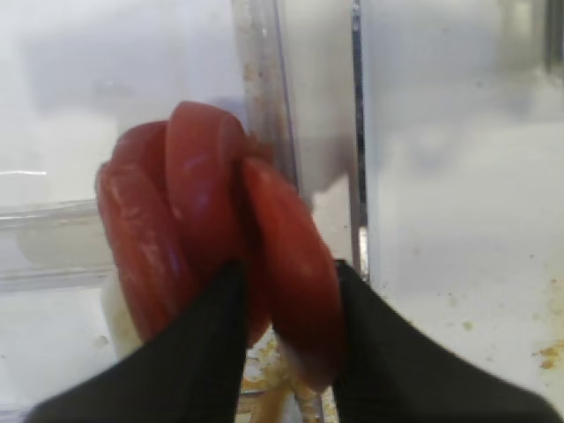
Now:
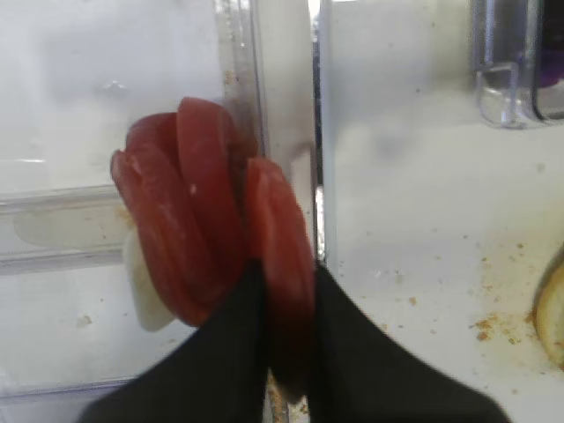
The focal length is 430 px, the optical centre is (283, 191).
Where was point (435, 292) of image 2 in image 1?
[494, 316]
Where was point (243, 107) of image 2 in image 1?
[268, 106]
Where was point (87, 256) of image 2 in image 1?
[98, 274]
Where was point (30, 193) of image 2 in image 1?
[33, 207]
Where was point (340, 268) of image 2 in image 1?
[384, 289]
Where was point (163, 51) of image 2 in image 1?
[172, 43]
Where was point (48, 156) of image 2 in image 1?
[49, 166]
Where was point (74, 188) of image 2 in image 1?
[80, 201]
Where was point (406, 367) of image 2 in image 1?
on the gripper
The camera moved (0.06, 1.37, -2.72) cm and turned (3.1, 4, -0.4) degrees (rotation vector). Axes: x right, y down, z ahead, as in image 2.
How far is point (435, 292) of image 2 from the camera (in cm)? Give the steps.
Same point in image 1: (494, 316)
Lens distortion: small
Without the rotation = (494, 316) rotated by (-3.1, -4, 0.4) degrees = (460, 339)
Shift in y = 339 - 292 = 47 px
Pixels from centre = 339 - 191 = 148 px
Depth = (focal length × move down - pixels from centre × move ahead) / shift = (430 × 1.37 - 148 × (-2.72)) / 47 = (589.1 - (-402.56)) / 47 = 991.66 / 47 = 21.1 cm
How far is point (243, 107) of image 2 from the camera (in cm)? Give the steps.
Same point in image 1: (268, 106)
Lens distortion: small
Without the rotation = (268, 106) rotated by (-3.1, -4, 0.4) degrees = (239, 129)
Shift in y = 129 - 107 = 22 px
Pixels from centre = 129 - 191 = -62 px
Depth = (focal length × move down - pixels from centre × move ahead) / shift = (430 × 1.37 - (-62) × (-2.72)) / 22 = (589.1 - 168.64) / 22 = 420.46 / 22 = 19.1 cm
